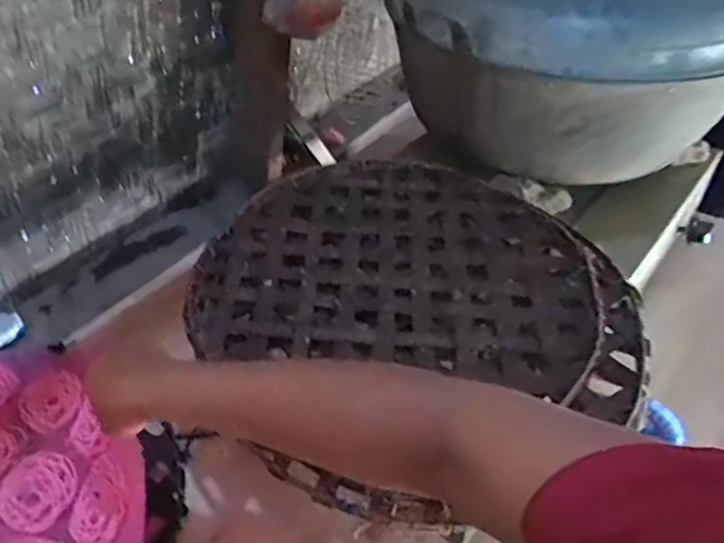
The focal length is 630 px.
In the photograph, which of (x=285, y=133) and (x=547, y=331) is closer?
(x=547, y=331)

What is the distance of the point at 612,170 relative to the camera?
2.581ft

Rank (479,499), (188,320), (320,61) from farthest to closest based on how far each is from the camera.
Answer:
(320,61)
(188,320)
(479,499)

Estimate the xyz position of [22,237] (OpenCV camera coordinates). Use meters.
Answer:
(-0.490, -0.048, 0.850)

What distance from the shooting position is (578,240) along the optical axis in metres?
0.706

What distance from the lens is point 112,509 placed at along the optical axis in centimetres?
54.5

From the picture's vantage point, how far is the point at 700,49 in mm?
651

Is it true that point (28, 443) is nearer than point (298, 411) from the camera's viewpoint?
No

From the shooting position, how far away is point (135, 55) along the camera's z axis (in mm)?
874

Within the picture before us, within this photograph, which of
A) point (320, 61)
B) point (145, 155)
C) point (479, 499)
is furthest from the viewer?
point (320, 61)

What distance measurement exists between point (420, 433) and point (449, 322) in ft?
0.780

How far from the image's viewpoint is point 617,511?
0.959ft

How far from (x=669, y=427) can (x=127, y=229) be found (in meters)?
0.811

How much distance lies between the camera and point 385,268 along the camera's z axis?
0.664m

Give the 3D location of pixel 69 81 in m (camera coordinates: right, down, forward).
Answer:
(-0.400, -0.261, 0.801)

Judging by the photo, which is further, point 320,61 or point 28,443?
point 320,61

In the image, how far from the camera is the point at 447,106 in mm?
780

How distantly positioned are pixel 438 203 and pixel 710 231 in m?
0.398

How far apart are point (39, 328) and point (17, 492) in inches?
13.20

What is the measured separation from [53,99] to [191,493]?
544mm

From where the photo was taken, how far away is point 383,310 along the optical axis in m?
0.617

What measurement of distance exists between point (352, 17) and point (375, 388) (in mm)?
1076

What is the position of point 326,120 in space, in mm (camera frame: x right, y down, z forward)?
(-76, -317, 1310)
